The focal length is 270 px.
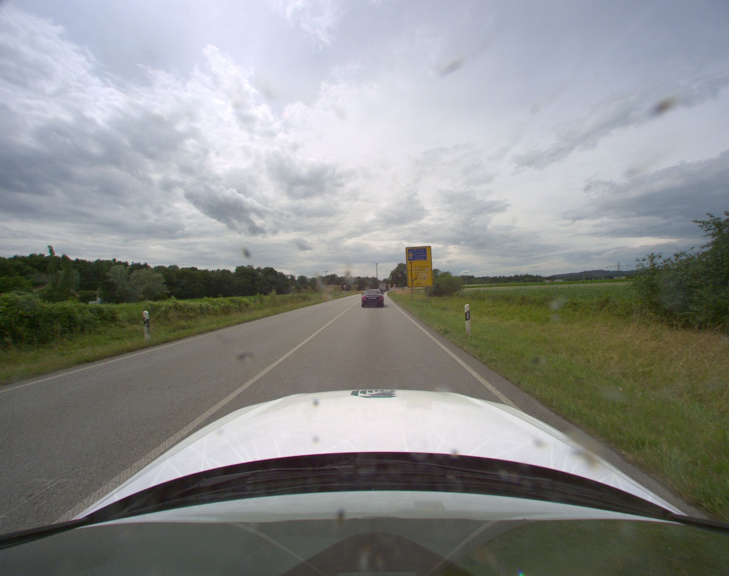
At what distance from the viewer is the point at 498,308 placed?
56.8ft

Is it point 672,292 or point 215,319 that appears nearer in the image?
point 672,292

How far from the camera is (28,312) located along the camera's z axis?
27.8 feet

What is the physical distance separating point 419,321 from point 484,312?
219 inches

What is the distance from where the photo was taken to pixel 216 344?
25.9ft

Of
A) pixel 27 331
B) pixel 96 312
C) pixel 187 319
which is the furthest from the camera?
pixel 187 319

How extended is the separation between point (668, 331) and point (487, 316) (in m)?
7.32

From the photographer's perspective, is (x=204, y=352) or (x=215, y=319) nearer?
(x=204, y=352)

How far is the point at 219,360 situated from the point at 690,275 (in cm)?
1388

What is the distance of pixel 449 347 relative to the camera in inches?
274

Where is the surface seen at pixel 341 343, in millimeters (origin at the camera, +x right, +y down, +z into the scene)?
(-784, 1590, 7739)

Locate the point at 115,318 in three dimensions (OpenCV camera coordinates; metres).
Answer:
(-10.92, 1.36, 11.73)

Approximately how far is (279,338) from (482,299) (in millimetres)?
20544

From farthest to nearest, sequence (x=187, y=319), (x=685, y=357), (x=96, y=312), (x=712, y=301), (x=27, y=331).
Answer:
(x=187, y=319) > (x=96, y=312) > (x=27, y=331) > (x=712, y=301) > (x=685, y=357)

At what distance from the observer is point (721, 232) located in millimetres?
7594

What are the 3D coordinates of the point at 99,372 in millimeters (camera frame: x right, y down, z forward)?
(-5280, 1671, 5344)

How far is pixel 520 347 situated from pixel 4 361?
13.4m

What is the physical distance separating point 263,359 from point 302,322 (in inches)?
278

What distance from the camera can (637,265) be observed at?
390 inches

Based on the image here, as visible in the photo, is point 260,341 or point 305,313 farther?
point 305,313

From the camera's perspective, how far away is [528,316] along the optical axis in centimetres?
1352

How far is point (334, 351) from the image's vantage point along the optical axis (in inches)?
269

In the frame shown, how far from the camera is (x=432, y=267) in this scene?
3207 cm
